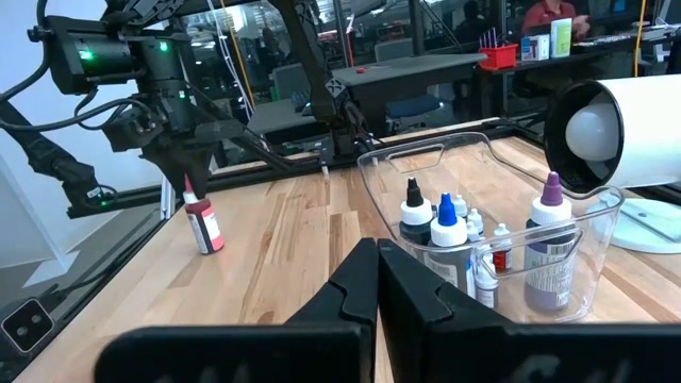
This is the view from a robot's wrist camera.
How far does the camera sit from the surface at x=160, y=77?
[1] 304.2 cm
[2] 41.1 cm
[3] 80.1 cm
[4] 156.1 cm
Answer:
2
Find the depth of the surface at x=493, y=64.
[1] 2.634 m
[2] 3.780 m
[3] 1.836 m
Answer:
1
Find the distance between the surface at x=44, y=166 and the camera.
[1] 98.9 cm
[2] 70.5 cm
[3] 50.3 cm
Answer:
2
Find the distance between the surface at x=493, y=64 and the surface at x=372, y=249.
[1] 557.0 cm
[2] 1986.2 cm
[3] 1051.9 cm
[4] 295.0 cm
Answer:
4
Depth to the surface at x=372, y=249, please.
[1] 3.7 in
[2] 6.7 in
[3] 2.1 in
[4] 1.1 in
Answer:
1
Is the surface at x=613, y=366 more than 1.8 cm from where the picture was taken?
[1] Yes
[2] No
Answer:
1
